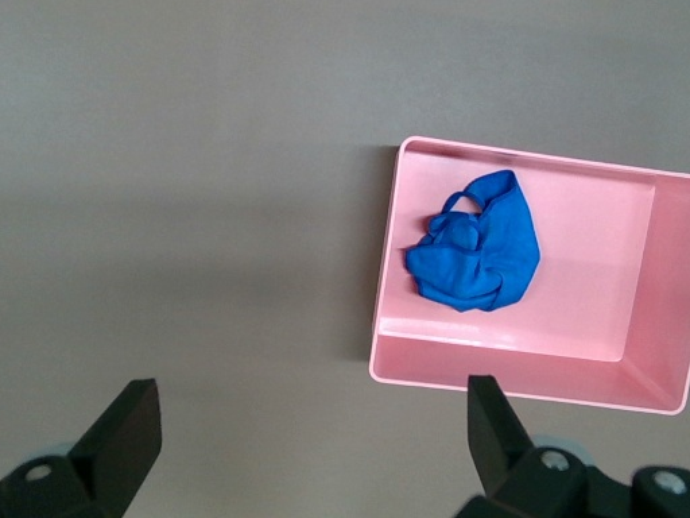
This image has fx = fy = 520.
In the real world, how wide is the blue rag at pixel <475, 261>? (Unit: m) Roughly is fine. I'd put it at 0.15 m.
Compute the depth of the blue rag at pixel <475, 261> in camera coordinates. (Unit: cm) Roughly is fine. Approximately 55 cm.
